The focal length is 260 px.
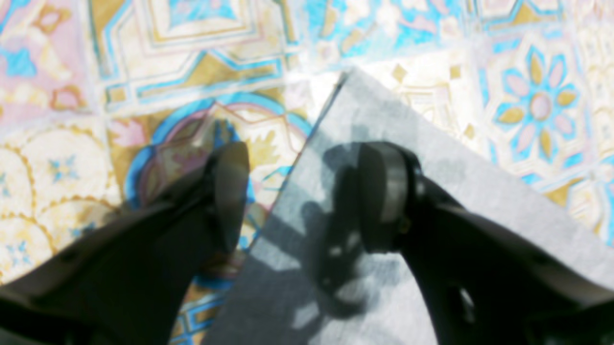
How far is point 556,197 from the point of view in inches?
5.57

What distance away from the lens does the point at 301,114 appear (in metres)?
0.114

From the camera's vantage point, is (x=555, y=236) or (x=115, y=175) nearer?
(x=115, y=175)

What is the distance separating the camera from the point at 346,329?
121 millimetres

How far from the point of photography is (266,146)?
11.2 cm

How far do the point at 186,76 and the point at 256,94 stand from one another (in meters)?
0.028

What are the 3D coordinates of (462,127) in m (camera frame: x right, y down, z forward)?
(0.077, -0.024, 0.132)

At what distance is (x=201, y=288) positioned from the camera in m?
0.109

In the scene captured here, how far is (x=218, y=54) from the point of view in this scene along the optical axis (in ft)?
0.350

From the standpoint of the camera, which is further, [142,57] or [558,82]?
[558,82]

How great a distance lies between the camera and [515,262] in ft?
0.173

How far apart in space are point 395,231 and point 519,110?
0.364ft

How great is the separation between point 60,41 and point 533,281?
0.164 m

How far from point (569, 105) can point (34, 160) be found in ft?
0.840

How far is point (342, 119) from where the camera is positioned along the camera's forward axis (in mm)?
117

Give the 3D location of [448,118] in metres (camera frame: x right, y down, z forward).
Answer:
(0.068, -0.029, 0.130)

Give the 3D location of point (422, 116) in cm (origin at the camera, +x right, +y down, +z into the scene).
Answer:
(5.4, -2.9, 12.6)

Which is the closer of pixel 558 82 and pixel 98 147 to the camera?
pixel 98 147

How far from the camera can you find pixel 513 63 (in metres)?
0.135

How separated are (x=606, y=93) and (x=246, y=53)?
20.5 cm

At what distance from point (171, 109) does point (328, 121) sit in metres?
0.065
